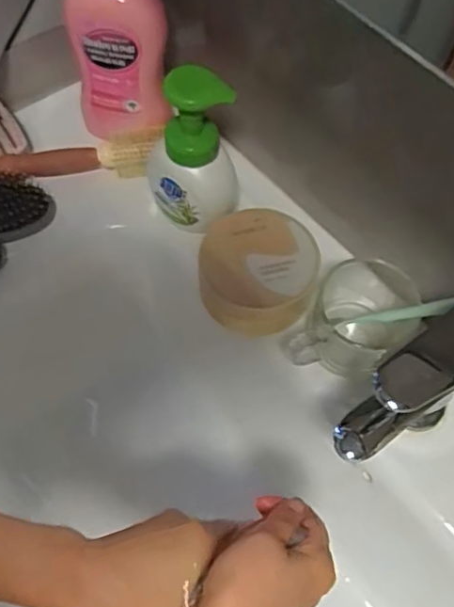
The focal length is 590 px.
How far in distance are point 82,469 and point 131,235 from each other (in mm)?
235

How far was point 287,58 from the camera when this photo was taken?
0.611m

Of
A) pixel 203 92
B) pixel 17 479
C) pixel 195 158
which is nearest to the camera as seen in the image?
pixel 203 92

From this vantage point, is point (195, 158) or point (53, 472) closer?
point (195, 158)

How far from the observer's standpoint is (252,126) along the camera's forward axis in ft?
2.047

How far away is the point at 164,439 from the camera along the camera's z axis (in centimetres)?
59.4

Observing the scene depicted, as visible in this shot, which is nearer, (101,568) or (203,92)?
(101,568)

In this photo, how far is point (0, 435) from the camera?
0.561 m

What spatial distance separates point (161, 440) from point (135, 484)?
0.048m

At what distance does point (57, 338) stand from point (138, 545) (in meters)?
0.266

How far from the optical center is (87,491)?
22.73 inches

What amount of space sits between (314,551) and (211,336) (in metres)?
0.271

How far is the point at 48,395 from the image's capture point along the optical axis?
573 mm

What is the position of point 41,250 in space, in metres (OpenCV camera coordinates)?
(-0.181, -0.051, 0.584)

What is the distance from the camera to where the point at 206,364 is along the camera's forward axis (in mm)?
593

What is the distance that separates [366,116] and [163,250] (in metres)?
0.236

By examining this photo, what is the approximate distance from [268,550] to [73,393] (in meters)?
0.300

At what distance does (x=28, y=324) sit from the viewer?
0.566m

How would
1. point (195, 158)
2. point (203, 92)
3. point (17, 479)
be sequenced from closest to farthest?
point (203, 92), point (195, 158), point (17, 479)

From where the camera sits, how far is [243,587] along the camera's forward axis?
0.324 meters

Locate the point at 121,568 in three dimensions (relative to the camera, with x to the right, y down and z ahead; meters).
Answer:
(-0.062, 0.155, 0.347)

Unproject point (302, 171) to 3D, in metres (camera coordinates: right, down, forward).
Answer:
(0.076, -0.133, 0.604)

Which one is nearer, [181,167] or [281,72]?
[181,167]
